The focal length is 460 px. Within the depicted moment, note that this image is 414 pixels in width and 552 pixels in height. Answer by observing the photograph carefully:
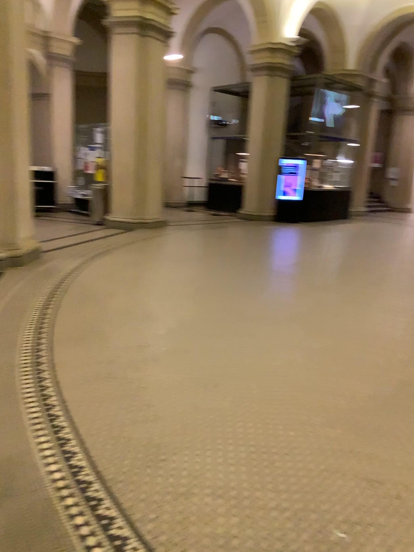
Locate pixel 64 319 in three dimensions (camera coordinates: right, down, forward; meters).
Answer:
(-1.24, 0.43, 4.00)

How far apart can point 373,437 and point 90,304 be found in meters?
2.88

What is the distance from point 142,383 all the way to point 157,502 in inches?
42.7

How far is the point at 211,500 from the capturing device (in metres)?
1.95

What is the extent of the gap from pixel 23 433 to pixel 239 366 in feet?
4.98

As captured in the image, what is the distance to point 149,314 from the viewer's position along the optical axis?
14.0 feet

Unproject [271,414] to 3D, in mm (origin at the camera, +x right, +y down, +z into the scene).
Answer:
(382, 840, 2670)

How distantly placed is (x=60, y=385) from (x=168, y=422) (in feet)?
2.51

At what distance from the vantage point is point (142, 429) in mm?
2447

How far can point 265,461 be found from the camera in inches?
87.8

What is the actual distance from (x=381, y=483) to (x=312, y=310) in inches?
105

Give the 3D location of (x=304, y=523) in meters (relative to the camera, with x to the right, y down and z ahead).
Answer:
(0.40, 1.03, 1.85)

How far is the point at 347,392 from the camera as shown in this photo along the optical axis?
297 cm

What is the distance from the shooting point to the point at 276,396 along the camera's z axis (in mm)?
2879

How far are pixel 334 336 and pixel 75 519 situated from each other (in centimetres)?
277

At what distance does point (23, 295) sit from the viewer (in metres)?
4.57

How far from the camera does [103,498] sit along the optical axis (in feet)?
6.29

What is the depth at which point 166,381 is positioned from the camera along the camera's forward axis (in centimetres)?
301
